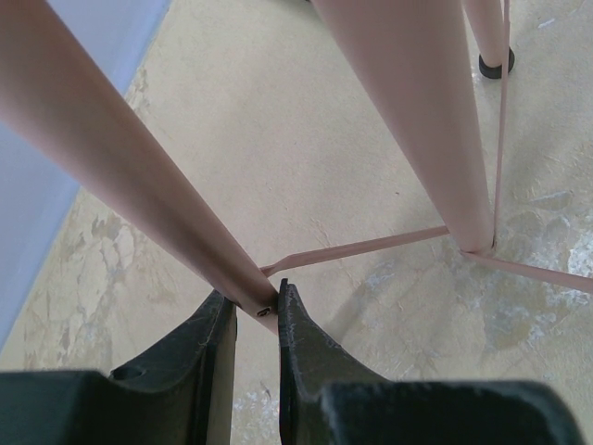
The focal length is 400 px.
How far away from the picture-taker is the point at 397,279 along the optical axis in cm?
26.6

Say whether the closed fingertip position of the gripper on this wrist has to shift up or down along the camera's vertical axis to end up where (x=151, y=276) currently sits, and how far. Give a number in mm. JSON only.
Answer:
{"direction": "down", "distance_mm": 25}

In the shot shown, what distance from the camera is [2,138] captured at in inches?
15.86

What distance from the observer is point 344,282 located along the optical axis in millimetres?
282

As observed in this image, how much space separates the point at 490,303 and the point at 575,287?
0.04 metres

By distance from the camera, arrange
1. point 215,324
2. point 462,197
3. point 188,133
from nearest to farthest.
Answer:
1. point 215,324
2. point 462,197
3. point 188,133

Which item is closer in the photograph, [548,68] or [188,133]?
[548,68]

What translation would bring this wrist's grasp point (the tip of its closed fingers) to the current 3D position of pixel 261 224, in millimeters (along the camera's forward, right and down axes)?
(176, -14, -24)

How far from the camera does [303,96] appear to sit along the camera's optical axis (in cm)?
33.3

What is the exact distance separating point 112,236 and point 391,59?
40.0 centimetres

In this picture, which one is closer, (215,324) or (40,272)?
(215,324)

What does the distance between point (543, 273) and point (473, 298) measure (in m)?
0.04

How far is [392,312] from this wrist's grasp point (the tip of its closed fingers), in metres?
0.14

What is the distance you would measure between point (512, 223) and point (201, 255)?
0.695 feet

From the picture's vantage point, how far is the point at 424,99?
0.08 m

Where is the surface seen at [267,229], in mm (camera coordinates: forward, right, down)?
(321, -24, 6)

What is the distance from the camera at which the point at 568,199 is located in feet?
0.76

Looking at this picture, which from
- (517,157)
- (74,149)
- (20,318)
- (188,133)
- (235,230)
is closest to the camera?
(74,149)

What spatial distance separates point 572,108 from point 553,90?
1.6cm

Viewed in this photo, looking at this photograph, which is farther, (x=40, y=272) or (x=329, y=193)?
(x=40, y=272)

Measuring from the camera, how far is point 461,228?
0.508 feet

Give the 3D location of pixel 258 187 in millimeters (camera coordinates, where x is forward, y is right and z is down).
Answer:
(333, -32, -29)

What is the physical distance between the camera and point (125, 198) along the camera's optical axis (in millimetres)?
73

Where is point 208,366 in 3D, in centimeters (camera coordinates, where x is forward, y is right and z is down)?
(7.7, -1.7, 2.8)

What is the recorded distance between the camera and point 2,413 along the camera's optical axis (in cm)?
3.0

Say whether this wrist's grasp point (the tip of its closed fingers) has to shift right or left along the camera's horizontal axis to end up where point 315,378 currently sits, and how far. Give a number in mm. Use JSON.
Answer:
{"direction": "right", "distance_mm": 18}

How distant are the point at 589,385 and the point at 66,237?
1.574 ft
